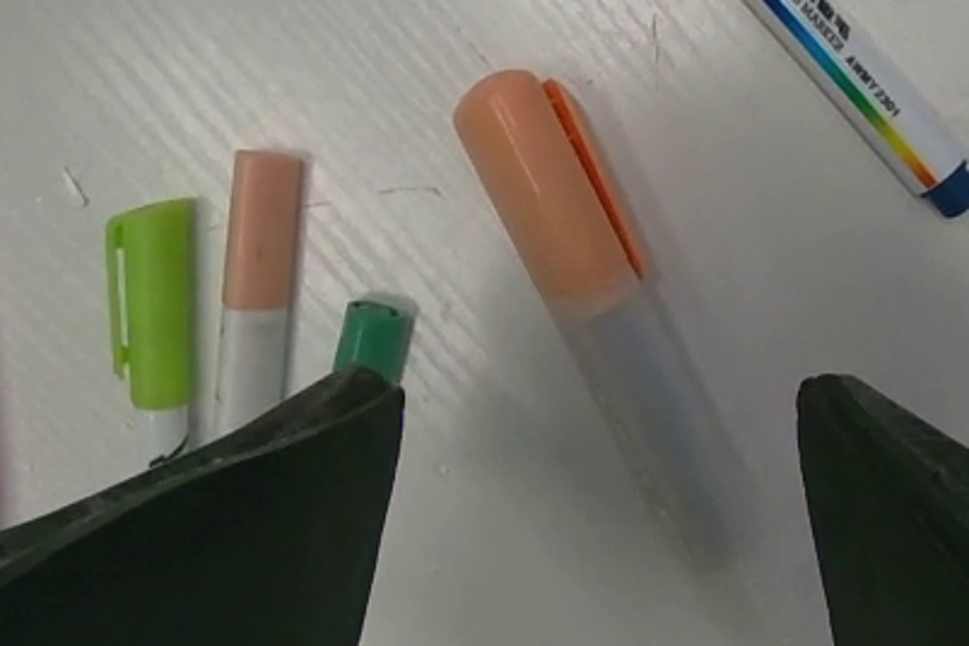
Turned upside down, would this picture show the teal cap at (379,324) on the gripper's left? -> no
Suppose the image is rotated 180 degrees. Which of the teal cap at (379,324) or the orange cap at (524,128) would end up nearer the top edge? -> the teal cap
